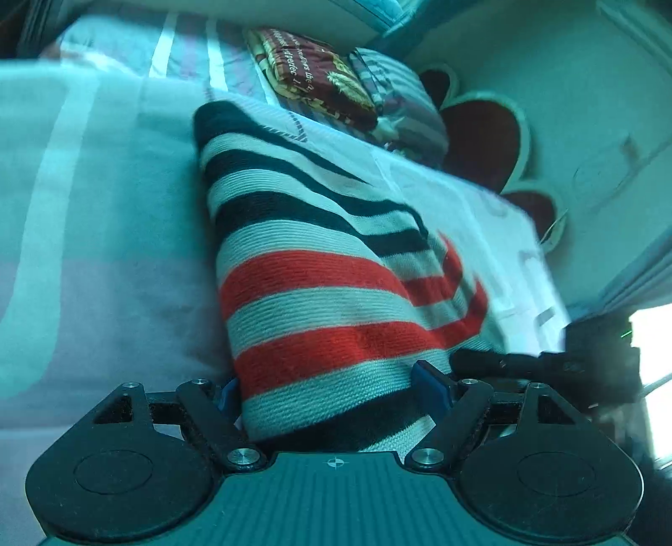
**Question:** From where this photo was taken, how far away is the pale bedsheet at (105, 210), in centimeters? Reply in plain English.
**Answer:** The distance from the camera to the pale bedsheet at (105, 210) is 13.9 cm.

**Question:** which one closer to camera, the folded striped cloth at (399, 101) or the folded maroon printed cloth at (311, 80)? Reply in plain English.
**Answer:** Between the folded striped cloth at (399, 101) and the folded maroon printed cloth at (311, 80), the lens is nearest to the folded maroon printed cloth.

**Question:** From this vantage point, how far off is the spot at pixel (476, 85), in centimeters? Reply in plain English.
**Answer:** The distance from the camera to the spot at pixel (476, 85) comes out to 149.7 cm.

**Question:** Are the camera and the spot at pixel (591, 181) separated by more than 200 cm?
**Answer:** No

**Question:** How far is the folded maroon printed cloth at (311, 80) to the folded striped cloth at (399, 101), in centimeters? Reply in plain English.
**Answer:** A straight line from the folded maroon printed cloth at (311, 80) to the folded striped cloth at (399, 101) would be 50.0 cm long.

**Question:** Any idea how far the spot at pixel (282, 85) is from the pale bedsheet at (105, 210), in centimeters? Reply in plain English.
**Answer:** The segment joining the spot at pixel (282, 85) and the pale bedsheet at (105, 210) has a length of 105.7 cm.

